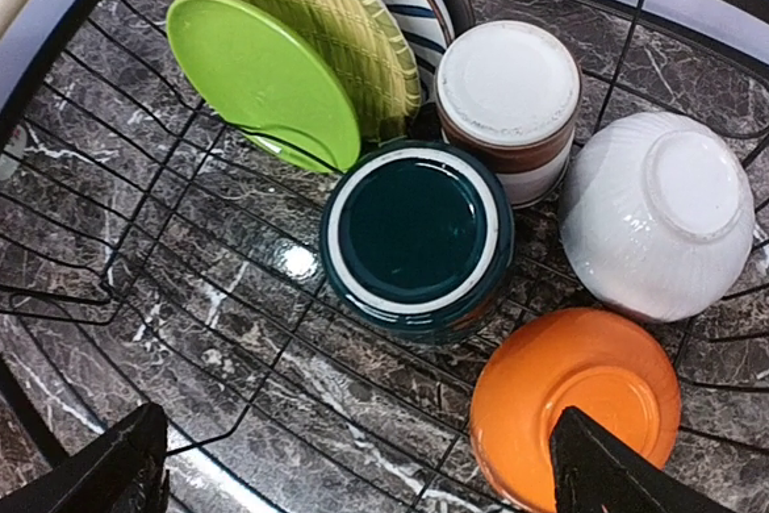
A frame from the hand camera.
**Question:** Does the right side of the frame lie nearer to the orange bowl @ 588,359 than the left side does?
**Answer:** Yes.

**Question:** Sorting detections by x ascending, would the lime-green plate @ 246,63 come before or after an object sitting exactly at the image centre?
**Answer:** Before.

